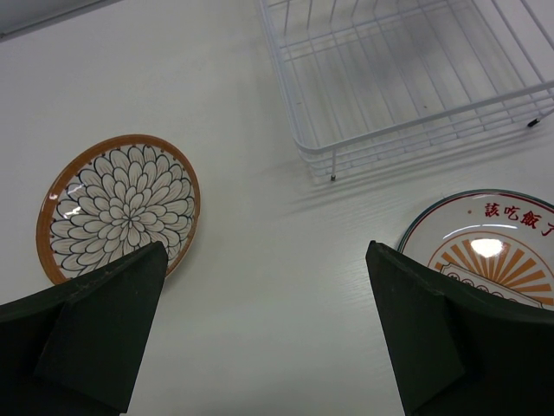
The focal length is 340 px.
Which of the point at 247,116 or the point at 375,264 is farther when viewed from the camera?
the point at 247,116

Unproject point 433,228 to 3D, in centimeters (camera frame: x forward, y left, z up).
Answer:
(35.7, -16.2, -2.1)

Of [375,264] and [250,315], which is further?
[250,315]

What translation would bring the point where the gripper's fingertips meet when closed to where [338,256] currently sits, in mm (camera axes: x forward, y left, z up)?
(216, -69, -33)

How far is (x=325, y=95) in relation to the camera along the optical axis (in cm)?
43.7

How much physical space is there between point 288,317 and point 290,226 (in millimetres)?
98

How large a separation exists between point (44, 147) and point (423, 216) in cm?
51.6

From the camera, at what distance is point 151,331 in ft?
1.212

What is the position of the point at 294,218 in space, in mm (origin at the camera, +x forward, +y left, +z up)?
(387, -17, -12)

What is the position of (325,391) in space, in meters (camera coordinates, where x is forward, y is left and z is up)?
(0.323, -0.043, -0.175)

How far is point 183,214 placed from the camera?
39.8 centimetres

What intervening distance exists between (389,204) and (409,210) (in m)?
0.021

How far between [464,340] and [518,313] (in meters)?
0.012

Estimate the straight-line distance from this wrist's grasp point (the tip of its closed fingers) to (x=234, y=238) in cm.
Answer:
24.6

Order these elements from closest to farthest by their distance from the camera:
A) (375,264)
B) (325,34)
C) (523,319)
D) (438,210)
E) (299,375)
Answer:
(523,319) → (375,264) → (299,375) → (438,210) → (325,34)

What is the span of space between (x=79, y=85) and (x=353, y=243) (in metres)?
0.474

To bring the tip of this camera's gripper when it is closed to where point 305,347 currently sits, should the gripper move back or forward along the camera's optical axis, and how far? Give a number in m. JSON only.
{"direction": "forward", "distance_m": 0.190}

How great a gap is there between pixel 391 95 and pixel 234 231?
25.7 centimetres

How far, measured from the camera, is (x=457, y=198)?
1.159 feet

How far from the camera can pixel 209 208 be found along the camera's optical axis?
40.9cm

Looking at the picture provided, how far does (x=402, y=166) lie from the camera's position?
0.389 meters

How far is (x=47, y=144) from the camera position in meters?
0.486

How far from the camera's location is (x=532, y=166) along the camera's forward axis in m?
0.365

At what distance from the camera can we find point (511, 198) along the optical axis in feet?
1.121

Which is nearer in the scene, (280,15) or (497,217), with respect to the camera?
(497,217)

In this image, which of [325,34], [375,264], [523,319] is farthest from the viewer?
[325,34]

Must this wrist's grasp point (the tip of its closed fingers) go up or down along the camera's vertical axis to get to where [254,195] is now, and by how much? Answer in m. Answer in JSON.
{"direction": "up", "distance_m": 0.034}
